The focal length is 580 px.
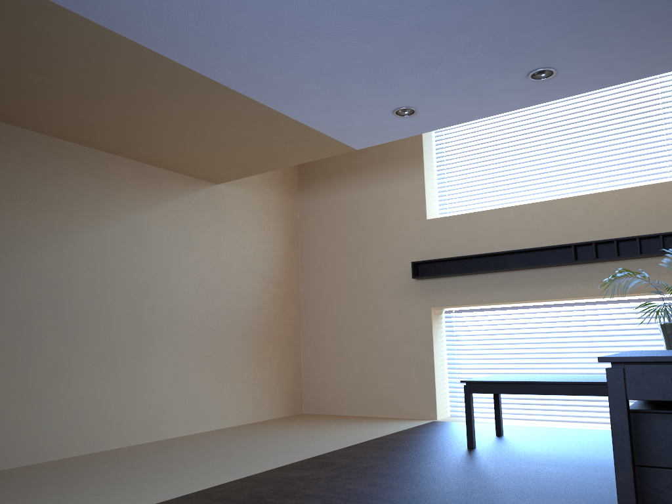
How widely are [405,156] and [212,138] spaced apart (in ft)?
9.78

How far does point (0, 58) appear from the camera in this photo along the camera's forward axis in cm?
407

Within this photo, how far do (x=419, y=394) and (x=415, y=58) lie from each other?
4452 mm

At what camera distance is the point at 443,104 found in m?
5.10

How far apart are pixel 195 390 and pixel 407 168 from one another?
3.90m

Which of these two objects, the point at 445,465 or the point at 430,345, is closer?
the point at 445,465

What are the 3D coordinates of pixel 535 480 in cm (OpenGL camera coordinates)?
(137, -146, -398)

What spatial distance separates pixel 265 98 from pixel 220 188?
2737 millimetres

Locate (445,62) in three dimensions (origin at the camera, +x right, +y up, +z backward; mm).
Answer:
(814, 1530, -4334)

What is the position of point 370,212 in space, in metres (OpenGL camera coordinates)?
(0.48, 0.75, -8.04)

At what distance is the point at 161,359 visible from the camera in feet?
21.0

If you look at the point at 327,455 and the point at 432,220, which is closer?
the point at 327,455

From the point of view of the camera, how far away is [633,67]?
4.51 metres

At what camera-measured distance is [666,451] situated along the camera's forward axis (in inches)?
86.0

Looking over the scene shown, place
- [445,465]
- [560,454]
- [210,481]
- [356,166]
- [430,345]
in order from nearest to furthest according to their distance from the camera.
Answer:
1. [210,481]
2. [445,465]
3. [560,454]
4. [430,345]
5. [356,166]

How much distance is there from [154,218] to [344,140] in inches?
91.1

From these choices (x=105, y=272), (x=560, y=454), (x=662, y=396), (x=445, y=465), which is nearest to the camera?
(x=662, y=396)

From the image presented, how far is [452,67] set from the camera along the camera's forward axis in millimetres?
4421

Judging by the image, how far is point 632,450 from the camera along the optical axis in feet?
6.90

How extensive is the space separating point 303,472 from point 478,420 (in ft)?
10.8

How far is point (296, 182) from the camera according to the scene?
879 cm

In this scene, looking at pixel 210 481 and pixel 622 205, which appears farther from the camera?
pixel 622 205

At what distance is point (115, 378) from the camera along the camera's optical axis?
5906mm
